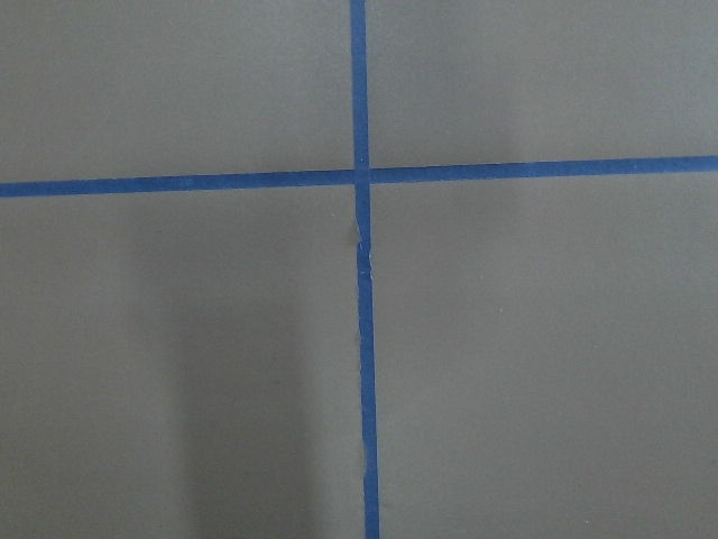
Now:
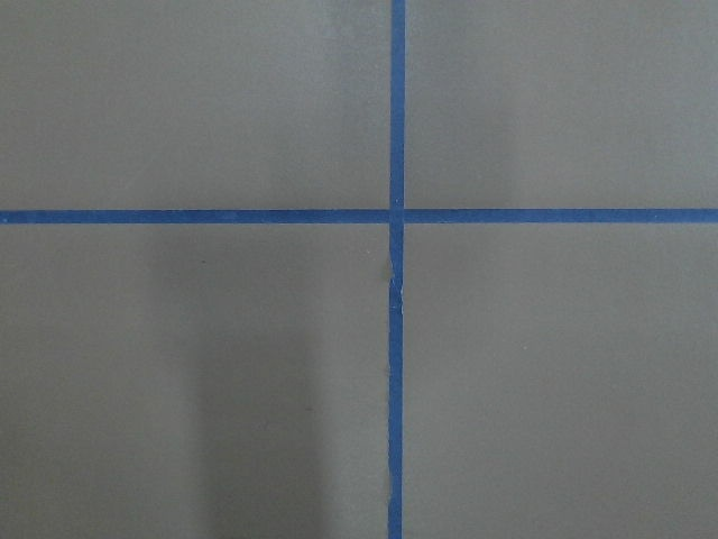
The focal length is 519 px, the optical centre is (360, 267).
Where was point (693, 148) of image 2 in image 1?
[674, 93]
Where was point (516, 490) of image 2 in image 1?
[496, 457]
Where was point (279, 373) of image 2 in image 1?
[246, 345]
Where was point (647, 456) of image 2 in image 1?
[632, 418]
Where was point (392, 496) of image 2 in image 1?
[367, 469]
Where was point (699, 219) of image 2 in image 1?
[682, 168]
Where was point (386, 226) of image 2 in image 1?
[351, 187]
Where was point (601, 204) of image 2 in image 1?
[578, 156]
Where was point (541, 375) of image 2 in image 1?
[518, 338]
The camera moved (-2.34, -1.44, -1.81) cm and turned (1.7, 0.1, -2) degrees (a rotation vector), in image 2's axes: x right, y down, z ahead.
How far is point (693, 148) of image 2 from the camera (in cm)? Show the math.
Match in image 1: (674, 93)
Lens distortion: small
Without the rotation = (674, 93) rotated by (-1.7, -0.1, 2) degrees = (675, 121)
Disparity in y = 121 - 148 = -27 px
Pixels from centre = 121 - 267 = -146 px
Depth = (focal length * move down - pixels from centre * move ahead) / disparity = (519 * (-1.44) - (-146) * (-1.81)) / (-27) = (-747.36 - 264.26) / (-27) = -1011.62 / (-27) = 37.5 cm
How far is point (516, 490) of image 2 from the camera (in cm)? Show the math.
Match in image 1: (496, 457)
Lens distortion: small
Without the rotation = (496, 457) rotated by (-1.7, -0.1, 2) degrees = (490, 479)
Disparity in x = 490 - 516 = -26 px
Pixels from centre = 490 - 360 = 130 px
Depth = (focal length * move right - pixels from centre * move ahead) / disparity = (519 * (-2.34) - 130 * (-1.81)) / (-26) = (-1214.46 - (-235.3)) / (-26) = -979.16 / (-26) = 37.7 cm
